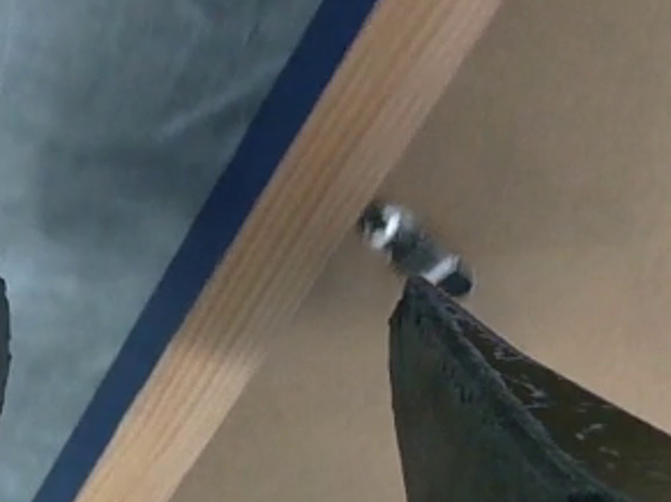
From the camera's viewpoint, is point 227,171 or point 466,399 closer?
point 466,399

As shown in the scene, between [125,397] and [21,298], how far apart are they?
0.025m

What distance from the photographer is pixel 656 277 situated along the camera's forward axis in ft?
0.583

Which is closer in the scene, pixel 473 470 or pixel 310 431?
pixel 473 470

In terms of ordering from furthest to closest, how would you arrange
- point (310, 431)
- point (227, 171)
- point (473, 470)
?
point (310, 431) > point (227, 171) > point (473, 470)

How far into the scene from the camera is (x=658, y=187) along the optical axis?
0.545 ft

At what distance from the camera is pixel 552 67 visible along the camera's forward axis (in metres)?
0.151

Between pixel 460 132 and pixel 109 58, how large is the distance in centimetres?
5.5

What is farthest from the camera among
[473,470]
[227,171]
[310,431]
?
[310,431]

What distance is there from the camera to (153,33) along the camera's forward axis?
14.4 centimetres

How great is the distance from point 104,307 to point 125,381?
0.014 m

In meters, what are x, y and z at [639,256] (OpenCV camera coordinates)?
(0.051, 0.001, 0.175)

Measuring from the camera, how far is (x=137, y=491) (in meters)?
0.175

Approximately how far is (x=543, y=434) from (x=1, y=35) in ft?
0.315

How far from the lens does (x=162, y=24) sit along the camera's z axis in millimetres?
144

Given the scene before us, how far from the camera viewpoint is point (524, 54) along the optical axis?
14.9cm

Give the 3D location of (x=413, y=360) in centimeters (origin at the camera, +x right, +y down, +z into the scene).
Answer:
(0.9, 1.4, 12.9)

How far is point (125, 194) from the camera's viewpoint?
0.524 ft

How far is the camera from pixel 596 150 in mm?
161

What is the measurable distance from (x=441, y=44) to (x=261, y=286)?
4.6 cm

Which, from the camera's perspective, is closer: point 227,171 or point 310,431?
point 227,171

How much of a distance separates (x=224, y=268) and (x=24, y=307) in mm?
43

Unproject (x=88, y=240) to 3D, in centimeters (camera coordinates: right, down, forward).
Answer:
(-4.2, -0.2, 16.4)
